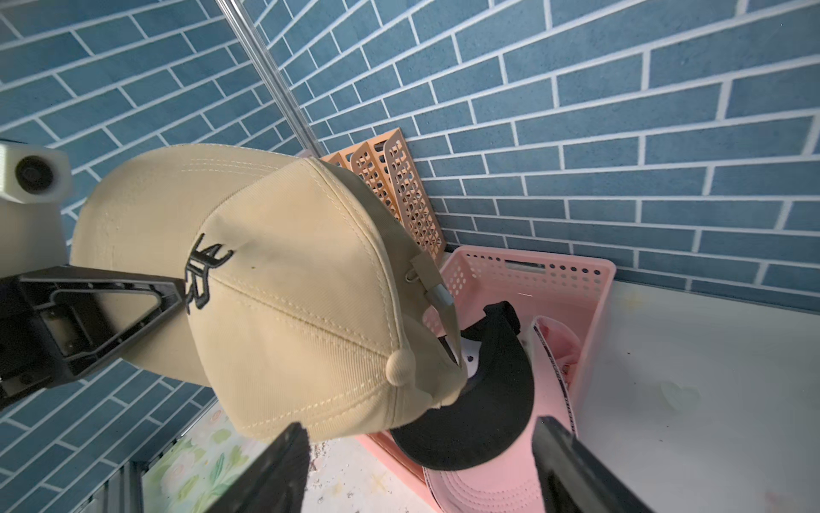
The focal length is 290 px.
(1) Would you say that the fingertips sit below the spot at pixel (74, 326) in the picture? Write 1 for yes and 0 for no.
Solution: 1
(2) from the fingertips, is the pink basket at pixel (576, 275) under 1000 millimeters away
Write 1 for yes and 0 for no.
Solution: 1
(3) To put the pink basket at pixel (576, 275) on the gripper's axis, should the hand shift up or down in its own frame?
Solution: down
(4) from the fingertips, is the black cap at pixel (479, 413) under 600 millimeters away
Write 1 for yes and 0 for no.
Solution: 1
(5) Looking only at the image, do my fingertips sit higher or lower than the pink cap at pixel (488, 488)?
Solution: higher
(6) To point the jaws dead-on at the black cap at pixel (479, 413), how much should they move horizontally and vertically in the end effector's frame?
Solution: right by 70 millimeters / down by 187 millimeters
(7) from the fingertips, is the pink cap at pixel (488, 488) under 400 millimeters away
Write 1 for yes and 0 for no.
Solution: 1
